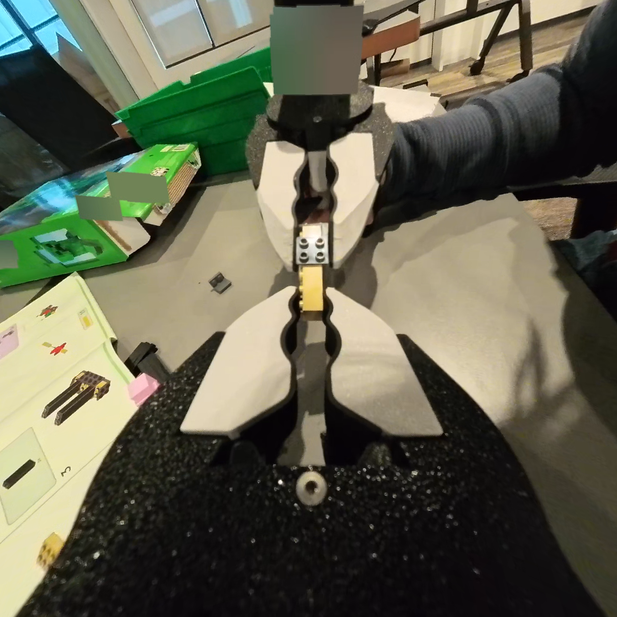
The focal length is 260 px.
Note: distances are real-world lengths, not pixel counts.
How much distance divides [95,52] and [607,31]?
4592 millimetres

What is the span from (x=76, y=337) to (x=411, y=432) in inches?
13.67

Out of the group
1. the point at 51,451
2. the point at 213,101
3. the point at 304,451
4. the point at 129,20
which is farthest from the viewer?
the point at 129,20

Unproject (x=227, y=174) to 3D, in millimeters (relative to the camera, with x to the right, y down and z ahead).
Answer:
(-153, -254, 490)

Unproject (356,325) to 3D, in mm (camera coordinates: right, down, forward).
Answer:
(18, 6, 100)

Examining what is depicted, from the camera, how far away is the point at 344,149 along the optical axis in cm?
15.7

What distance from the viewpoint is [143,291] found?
1.009ft

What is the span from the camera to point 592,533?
0.105 m

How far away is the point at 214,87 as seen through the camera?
1.223 feet

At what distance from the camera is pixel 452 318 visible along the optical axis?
0.596 feet

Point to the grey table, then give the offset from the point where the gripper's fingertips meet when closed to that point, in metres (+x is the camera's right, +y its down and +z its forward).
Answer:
[200,317], offset (-0.105, 0.018, 0.108)

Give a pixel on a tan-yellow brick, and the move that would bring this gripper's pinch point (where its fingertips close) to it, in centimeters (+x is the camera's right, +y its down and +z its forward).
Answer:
(312, 292), offset (0.1, 0.1, -1.9)

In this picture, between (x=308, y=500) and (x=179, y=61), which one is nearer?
(x=308, y=500)

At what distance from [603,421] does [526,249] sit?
0.425 feet

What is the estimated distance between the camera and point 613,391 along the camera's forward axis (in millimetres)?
132

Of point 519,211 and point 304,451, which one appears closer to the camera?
point 304,451

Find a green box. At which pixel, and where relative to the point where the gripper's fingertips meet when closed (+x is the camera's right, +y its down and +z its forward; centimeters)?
(67, 240), offset (-31.5, -7.9, 19.3)

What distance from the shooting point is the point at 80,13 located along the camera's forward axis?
2.669 meters

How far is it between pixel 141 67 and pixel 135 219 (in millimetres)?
4394

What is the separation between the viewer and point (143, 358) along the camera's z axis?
22.6cm
